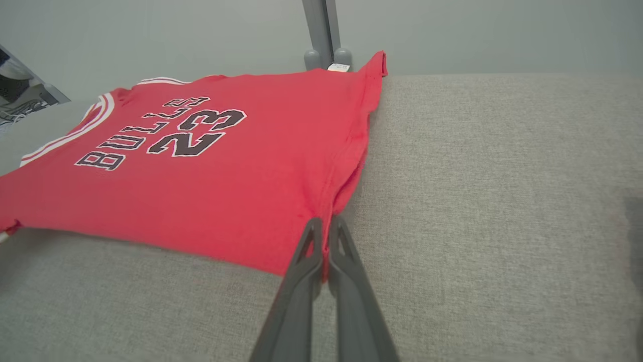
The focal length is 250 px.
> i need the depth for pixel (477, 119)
about 213mm
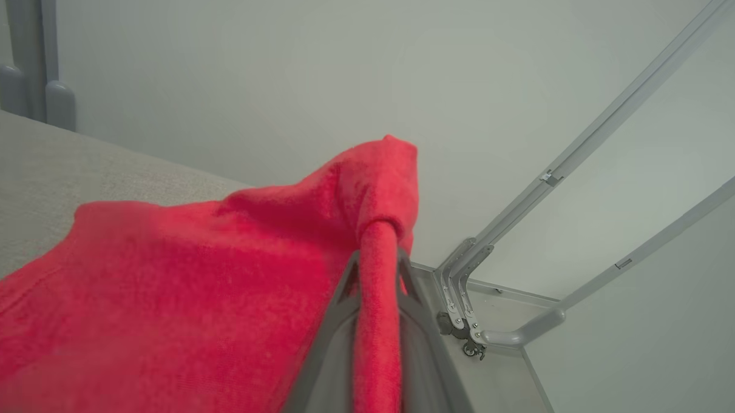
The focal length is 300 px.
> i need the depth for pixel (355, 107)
about 592mm
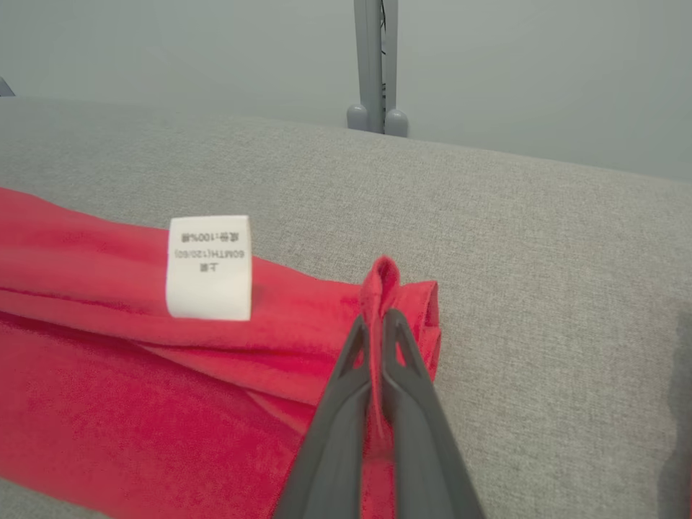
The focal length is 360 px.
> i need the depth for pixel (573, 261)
about 198mm
